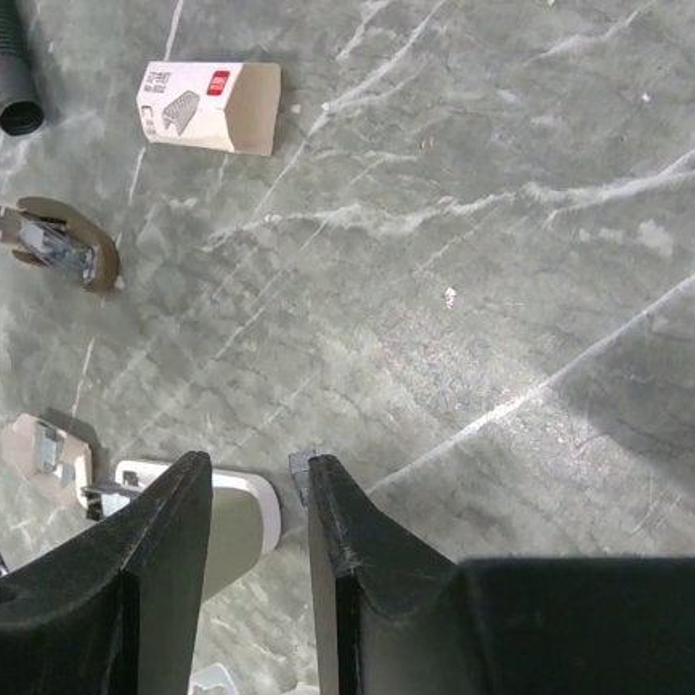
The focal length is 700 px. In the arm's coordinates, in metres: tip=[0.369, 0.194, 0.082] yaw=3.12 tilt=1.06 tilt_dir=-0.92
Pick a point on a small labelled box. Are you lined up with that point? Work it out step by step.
Small labelled box: pixel (204, 100)
Spot straight below the gripper: (453, 427)
Error right in the picture ~ -0.080 m
Error up in the picture ~ 0.100 m
Picture right, in the arm's axes = (cos(yaw), sin(yaw)) = (cos(3.12), sin(3.12)) = (-1.000, 0.022)
Picture up, in the arm's axes = (-sin(yaw), cos(yaw)) = (-0.022, -1.000)
Move = error right * picture right + error up * picture up = -0.080 * (-1.000, 0.022) + 0.100 * (-0.022, -1.000) = (0.078, -0.102) m
New position = tip + move = (0.369, 0.194) + (0.078, -0.102) = (0.447, 0.092) m
Distance to move = sqrt(0.078**2 + (-0.102)**2) = 0.128 m
Lined up (within 0.02 m)? 0.128 >= 0.02, so no
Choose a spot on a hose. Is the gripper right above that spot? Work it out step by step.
Hose: pixel (5, 84)
Spot straight below the gripper: (453, 427)
Error right in the picture ~ -0.239 m
Error up in the picture ~ 0.140 m
Picture right, in the arm's axes = (cos(yaw), sin(yaw)) = (cos(3.12), sin(3.12)) = (-1.000, 0.022)
Picture up, in the arm's axes = (-sin(yaw), cos(yaw)) = (-0.022, -1.000)
Move = error right * picture right + error up * picture up = -0.239 * (-1.000, 0.022) + 0.140 * (-0.022, -1.000) = (0.236, -0.145) m
New position = tip + move = (0.369, 0.194) + (0.236, -0.145) = (0.605, 0.049) m
Distance to move = sqrt(0.236**2 + (-0.145)**2) = 0.277 m
Lined up (within 0.02 m)? 0.277 >= 0.02, so no
